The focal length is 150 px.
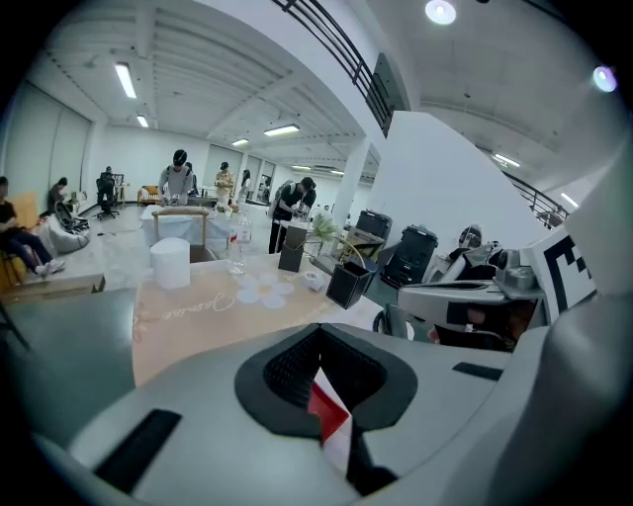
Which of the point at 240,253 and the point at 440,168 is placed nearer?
the point at 240,253

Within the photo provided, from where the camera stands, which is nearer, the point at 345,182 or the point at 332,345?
the point at 332,345

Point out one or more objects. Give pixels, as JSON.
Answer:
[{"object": "tray", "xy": [327, 407]}]

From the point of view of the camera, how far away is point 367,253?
6.976 feet

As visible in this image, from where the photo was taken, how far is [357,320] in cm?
39.4

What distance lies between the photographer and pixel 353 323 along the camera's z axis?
37.9 centimetres

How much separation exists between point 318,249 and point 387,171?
2277mm

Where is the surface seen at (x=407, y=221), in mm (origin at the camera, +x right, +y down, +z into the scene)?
(1774, -596, 2644)

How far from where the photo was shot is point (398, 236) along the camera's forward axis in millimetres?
2755

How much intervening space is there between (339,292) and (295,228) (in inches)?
11.65

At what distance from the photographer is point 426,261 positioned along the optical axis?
2.018 meters

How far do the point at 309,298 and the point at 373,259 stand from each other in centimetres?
187.0

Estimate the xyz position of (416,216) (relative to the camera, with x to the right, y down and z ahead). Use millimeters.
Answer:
(1922, -683, 2543)

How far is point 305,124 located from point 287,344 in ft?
13.135

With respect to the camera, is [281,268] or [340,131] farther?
[340,131]

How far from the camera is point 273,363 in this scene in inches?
2.33

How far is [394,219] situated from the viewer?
2.797 m

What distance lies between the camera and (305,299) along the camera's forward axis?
428 millimetres
